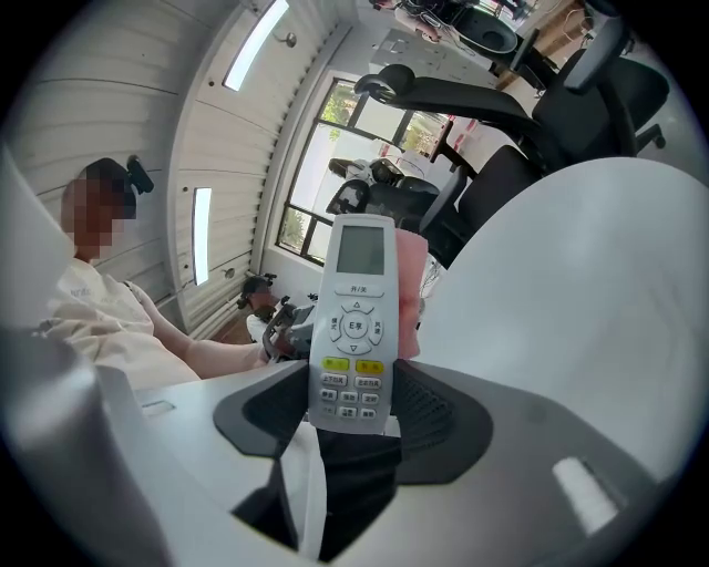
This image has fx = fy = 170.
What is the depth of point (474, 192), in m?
0.676
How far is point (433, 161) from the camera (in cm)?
73.5
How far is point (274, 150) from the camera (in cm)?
223.5
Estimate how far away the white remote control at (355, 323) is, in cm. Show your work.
Physical size ≈ 4.8 cm
Endpoints: (315, 320), (396, 327)
Apparent size = √((396 − 315)² + (327 − 320)²) = 81 px
Depth = focal length × physical size / apparent size = 170 × 4.8 / 81 = 10.1 cm
